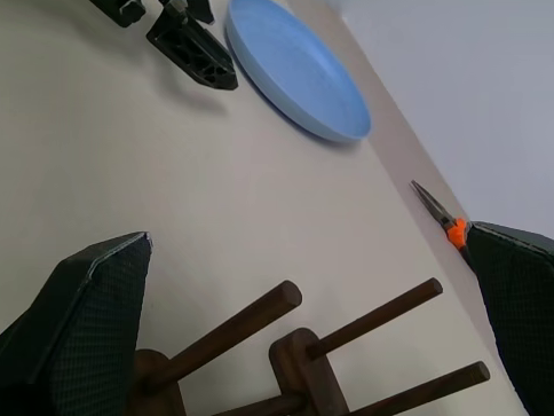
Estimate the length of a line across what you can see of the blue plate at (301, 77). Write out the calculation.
Real size ~ 18.8 cm
Edges: (230, 0), (358, 138)
Size in pixels = sqrt((358 - 230)**2 + (138 - 0)**2) = 188 px
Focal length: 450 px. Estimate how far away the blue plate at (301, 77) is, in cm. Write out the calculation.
Distance = focal length * real size / size in pixels = 450 * 18.8 / 188 = 45.0 cm
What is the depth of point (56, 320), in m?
0.06
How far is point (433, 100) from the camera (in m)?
0.66
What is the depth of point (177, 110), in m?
0.31
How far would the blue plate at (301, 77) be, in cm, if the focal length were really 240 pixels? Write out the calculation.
Distance = focal length * real size / size in pixels = 240 * 18.8 / 188 = 24.0 cm
